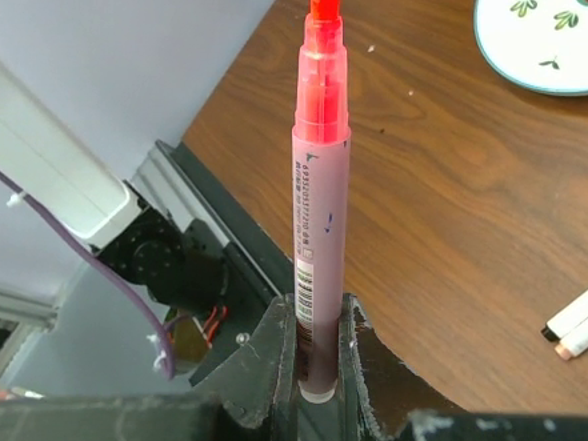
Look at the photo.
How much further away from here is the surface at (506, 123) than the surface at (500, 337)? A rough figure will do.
Along the optical axis, the surface at (506, 123) is offset behind the surface at (500, 337) by 58 millimetres.
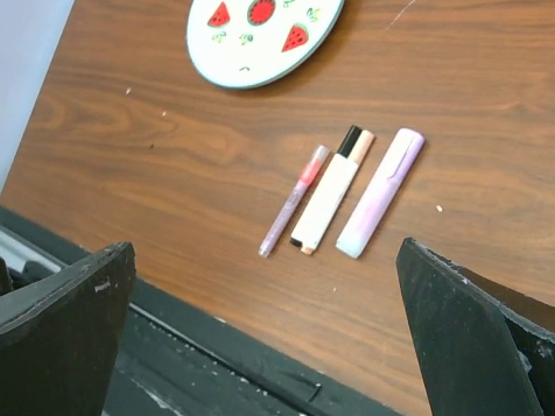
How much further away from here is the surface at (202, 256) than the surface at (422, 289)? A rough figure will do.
Along the optical axis, the surface at (202, 256) is offset behind the surface at (422, 289) by 357 millimetres.
